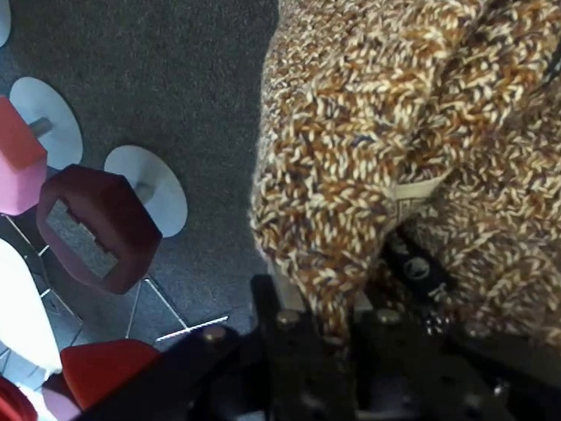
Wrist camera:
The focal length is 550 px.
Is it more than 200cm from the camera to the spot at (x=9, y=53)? yes
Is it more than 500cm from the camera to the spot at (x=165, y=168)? no
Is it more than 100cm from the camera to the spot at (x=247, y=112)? yes
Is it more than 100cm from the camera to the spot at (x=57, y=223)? yes
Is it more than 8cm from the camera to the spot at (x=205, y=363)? yes
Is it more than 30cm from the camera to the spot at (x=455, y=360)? no
